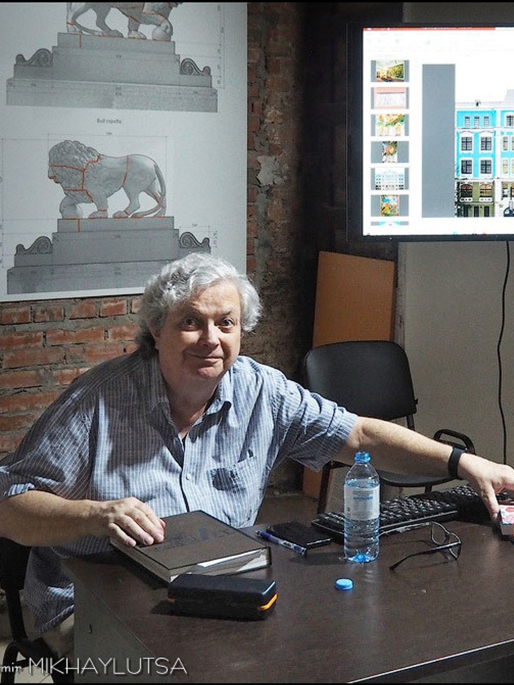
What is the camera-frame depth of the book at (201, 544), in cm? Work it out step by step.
Opposite edges: (112, 542), (270, 563)
Real size across the line of sight: about 29.6 cm
Apparent size = sqrt((270 - 112)^2 + (563 - 542)^2) = 159 px
Focal length: about 950 px
Distance from the camera = focal length * real size / apparent size = 950 * 29.6 / 159 = 176.9 cm
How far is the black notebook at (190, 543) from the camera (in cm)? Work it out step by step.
Opposite edges: (111, 541), (269, 564)
Real size across the line of sight: about 29.7 cm
Apparent size = sqrt((269 - 111)^2 + (564 - 541)^2) = 160 px
Distance from the camera = focal length * real size / apparent size = 950 * 29.7 / 160 = 176.3 cm
